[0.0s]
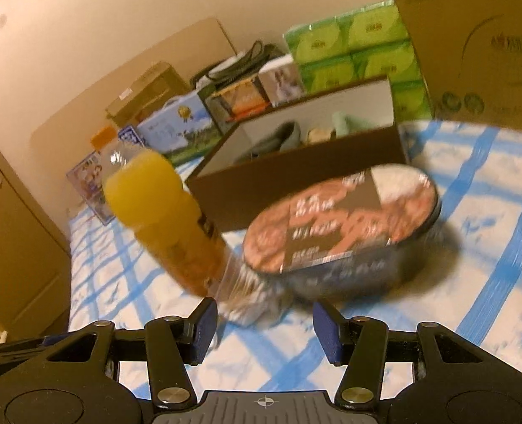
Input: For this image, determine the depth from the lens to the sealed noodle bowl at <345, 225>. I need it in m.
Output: About 0.287 m.
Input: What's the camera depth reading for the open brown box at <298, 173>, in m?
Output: About 0.416 m.
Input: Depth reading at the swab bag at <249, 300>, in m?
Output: About 0.338 m.
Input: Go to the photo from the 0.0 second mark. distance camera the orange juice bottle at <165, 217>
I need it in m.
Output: About 0.327 m.
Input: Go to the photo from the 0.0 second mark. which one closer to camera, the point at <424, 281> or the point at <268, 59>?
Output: The point at <424, 281>.
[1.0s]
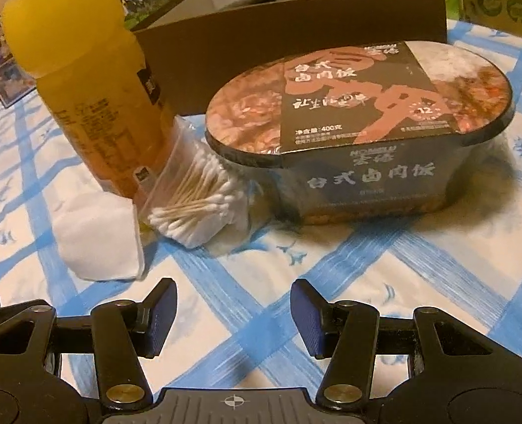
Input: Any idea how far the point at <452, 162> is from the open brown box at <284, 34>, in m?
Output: About 0.197 m.
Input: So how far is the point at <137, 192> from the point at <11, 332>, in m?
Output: About 0.217 m.
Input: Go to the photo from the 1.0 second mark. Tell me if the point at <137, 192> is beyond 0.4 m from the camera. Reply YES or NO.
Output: NO.
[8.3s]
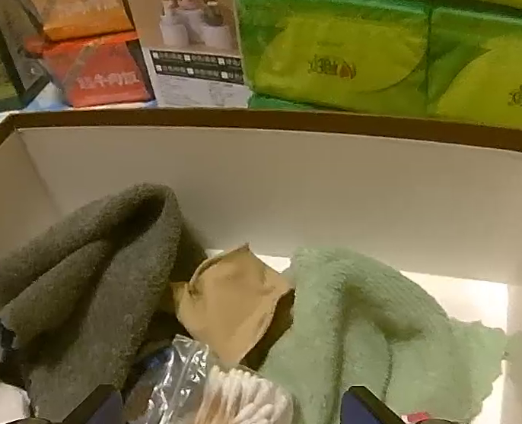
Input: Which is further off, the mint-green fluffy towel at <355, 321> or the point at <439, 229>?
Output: The point at <439, 229>.
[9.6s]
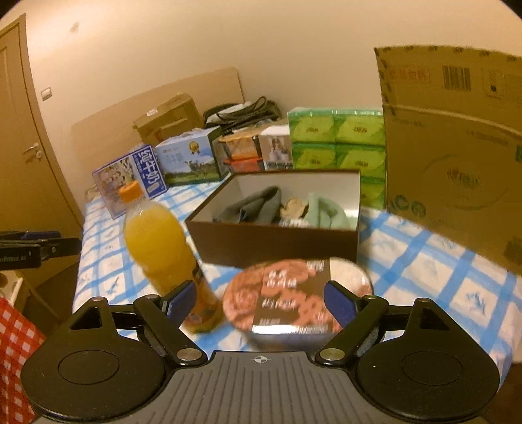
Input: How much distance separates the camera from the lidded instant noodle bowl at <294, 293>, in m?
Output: About 0.320 m.
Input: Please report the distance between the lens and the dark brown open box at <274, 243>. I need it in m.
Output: About 0.421 m.
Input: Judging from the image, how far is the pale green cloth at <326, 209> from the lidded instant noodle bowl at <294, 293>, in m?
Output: About 0.271 m.
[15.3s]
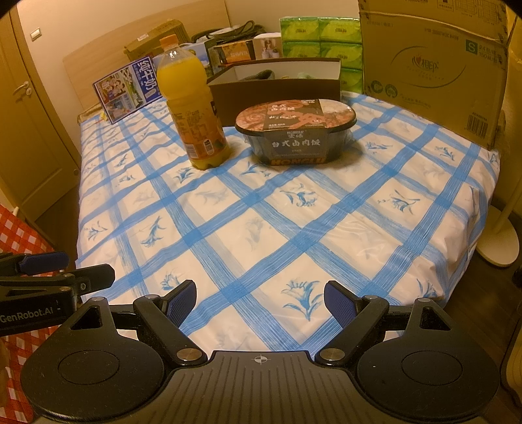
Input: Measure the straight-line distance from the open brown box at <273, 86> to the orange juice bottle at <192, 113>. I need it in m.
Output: About 0.190 m.
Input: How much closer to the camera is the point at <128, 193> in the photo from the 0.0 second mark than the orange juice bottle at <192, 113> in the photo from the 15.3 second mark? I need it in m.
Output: 0.073 m.
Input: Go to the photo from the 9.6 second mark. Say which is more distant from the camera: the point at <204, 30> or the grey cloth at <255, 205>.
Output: The point at <204, 30>.
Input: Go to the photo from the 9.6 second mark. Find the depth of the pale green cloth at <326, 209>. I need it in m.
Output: About 0.534 m.
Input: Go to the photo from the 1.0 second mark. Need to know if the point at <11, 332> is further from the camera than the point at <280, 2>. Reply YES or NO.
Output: NO.
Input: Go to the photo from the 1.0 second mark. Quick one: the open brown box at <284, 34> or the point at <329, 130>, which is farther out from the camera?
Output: The open brown box at <284, 34>.
